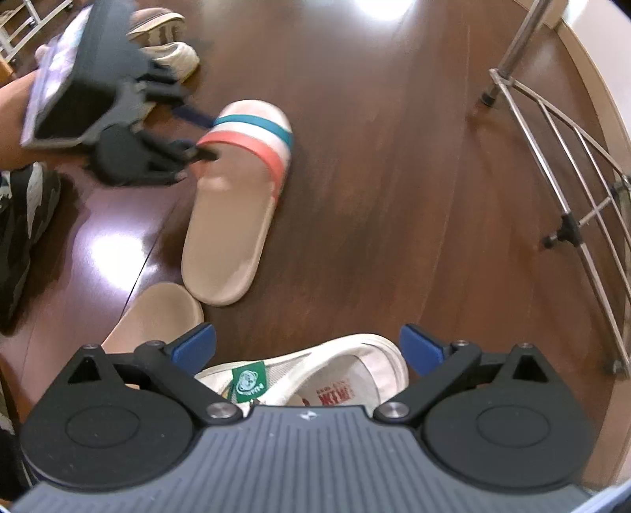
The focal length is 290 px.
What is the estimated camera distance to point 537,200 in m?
0.30

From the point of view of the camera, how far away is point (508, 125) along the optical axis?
0.34 meters

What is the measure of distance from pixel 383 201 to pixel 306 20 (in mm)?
374

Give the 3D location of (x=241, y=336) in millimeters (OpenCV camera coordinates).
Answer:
(-60, 74, 256)

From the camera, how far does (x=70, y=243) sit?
278mm

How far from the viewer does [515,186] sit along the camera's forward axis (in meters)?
0.30

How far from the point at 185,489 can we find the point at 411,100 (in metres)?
0.42

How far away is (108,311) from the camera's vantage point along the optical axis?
10.14 inches

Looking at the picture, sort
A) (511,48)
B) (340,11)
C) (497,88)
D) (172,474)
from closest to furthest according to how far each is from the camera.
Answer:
(172,474), (511,48), (497,88), (340,11)

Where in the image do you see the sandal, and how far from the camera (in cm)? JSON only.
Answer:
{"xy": [233, 220], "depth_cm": 26.1}

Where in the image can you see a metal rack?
(564, 138)

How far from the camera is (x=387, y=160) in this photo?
30.8cm

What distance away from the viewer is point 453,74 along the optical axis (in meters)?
0.36

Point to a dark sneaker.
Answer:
(19,220)

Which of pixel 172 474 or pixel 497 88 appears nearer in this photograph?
pixel 172 474

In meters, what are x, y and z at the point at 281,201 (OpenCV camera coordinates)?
(-0.026, -0.054, 0.292)

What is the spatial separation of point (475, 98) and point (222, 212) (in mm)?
399

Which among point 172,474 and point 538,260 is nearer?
point 172,474

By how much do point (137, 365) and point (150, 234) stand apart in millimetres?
248

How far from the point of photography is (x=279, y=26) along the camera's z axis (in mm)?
386

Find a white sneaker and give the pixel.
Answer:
[315, 374]
